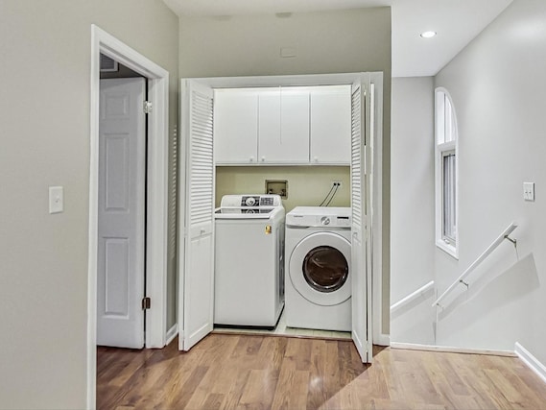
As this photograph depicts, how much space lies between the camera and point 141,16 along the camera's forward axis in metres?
2.46

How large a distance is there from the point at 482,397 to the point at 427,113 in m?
3.45

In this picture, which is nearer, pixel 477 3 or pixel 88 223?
pixel 88 223

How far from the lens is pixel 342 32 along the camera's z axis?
113 inches

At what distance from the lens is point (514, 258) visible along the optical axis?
2736 millimetres

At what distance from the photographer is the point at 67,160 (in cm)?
179

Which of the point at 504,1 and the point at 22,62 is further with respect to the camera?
the point at 504,1

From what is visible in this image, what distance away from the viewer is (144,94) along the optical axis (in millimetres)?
2713

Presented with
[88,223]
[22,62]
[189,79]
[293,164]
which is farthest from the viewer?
[293,164]

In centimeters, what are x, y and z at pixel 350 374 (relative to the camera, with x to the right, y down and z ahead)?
(50, 108, 240)

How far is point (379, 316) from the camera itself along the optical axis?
285cm

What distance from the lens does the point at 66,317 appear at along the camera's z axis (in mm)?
1795

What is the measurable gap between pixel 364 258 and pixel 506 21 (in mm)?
2105

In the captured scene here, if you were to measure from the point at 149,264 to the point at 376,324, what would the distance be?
1.75 m

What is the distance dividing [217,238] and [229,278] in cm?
35

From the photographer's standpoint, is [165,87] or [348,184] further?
[348,184]

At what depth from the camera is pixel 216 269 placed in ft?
10.5

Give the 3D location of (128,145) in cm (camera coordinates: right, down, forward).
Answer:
(-103, -42, 272)

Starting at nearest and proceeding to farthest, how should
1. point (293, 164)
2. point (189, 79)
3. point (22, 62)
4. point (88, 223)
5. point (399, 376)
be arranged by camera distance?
point (22, 62)
point (88, 223)
point (399, 376)
point (189, 79)
point (293, 164)

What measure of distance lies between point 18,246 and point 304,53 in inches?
90.6

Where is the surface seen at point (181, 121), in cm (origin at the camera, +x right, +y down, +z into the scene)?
(-67, -61, 280)

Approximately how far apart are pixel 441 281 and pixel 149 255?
131 inches

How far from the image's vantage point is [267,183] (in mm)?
4058
